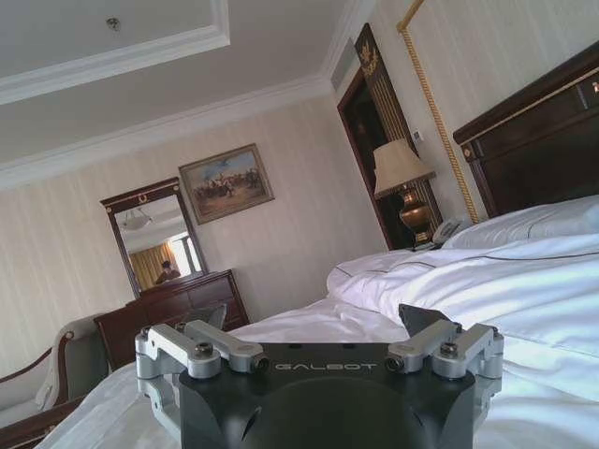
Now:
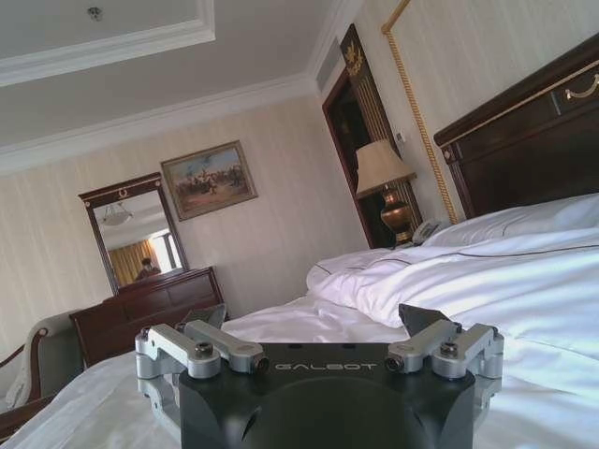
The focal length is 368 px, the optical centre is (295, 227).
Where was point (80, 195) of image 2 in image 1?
[101, 201]
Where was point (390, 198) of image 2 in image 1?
[409, 198]
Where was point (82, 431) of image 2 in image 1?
[112, 436]
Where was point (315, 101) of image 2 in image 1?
[331, 102]
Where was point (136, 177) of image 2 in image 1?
[154, 182]
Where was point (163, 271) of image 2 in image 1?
[183, 274]
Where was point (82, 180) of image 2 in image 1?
[103, 186]
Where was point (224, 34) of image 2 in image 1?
[239, 38]
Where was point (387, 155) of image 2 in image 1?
[404, 154]
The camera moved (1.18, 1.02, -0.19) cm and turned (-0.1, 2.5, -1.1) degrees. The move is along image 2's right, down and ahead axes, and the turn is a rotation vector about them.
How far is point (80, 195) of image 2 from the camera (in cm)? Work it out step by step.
Same point in image 1: (101, 201)
Lens distortion: small
Corrected for the turn = (101, 201) rotated by (0.1, -2.5, 1.1) degrees = (81, 196)
Shift in x = 81 - 80 = 1 px, too small to triangulate
Estimated depth ≈ 324.1 cm
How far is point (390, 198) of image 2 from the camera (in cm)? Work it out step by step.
Same point in image 1: (409, 198)
Lens distortion: small
Corrected for the turn = (409, 198) rotated by (0.1, -2.5, 1.1) degrees = (392, 200)
Shift in x = 392 - 390 = 2 px, too small to triangulate
Estimated depth ≈ 248.8 cm
